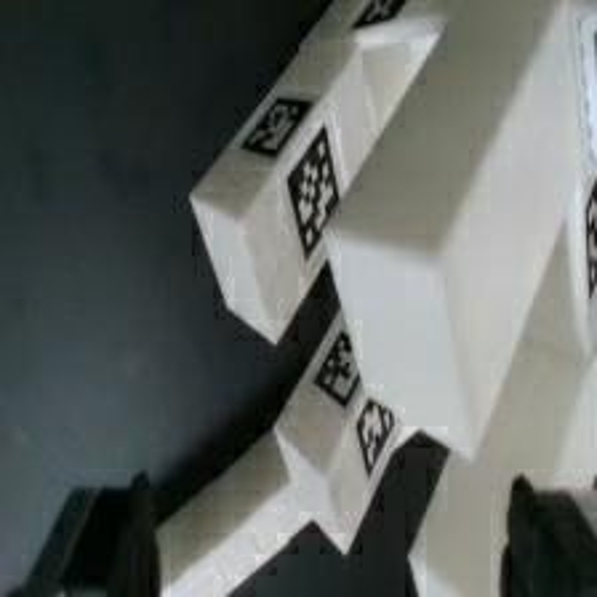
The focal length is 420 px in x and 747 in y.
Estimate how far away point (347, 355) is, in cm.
20.3
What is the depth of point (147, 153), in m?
0.188
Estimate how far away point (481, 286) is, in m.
0.093
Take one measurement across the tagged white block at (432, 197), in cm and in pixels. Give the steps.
True size ≈ 5.2 cm
Edges: (363, 171), (553, 243)
Size in the image = sqrt((553 - 363)^2 + (243 - 171)^2) = 203 px
